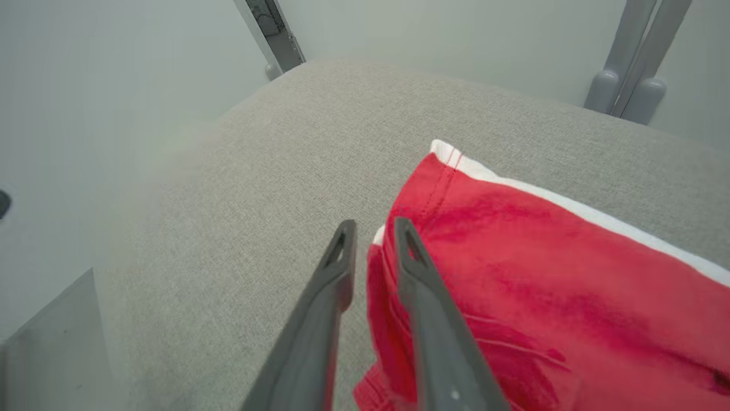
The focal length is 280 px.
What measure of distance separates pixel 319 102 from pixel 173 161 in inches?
9.54

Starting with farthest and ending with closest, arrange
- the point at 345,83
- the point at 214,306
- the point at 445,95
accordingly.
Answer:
the point at 345,83 > the point at 445,95 > the point at 214,306

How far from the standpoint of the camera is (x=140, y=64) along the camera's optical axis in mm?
670

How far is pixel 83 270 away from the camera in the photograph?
0.777m

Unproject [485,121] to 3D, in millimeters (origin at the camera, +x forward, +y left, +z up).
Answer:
(279, -121, 83)

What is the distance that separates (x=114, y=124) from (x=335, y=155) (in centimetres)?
73.3

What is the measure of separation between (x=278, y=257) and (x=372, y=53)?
0.772m

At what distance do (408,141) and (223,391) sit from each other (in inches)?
10.27

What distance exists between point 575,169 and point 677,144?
0.090m

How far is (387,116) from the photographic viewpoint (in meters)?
0.323

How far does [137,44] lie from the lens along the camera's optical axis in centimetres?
65.0

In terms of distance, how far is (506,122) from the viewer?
0.892ft

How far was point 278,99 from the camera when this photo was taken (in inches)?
17.26

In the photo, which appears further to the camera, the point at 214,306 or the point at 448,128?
the point at 448,128

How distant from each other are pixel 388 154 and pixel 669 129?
1.738ft

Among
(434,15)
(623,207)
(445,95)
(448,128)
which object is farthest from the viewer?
(434,15)

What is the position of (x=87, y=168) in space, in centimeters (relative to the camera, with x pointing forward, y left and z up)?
(69.6, 71.0, 9.5)

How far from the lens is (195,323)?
238 millimetres

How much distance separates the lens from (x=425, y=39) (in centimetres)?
67.8

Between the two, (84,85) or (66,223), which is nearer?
(84,85)

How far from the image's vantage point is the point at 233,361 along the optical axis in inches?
8.15

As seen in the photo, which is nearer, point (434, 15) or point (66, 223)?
point (434, 15)

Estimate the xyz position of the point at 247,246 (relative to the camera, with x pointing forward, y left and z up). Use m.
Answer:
(0.265, 0.110, -0.039)
